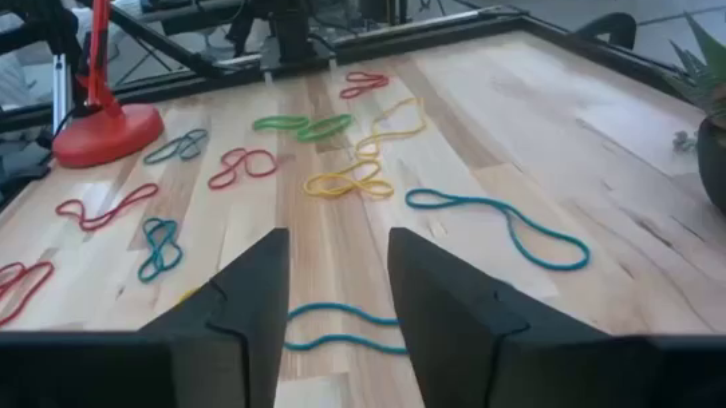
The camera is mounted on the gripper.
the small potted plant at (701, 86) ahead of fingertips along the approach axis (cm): 19
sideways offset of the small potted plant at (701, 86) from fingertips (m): right by 0.25
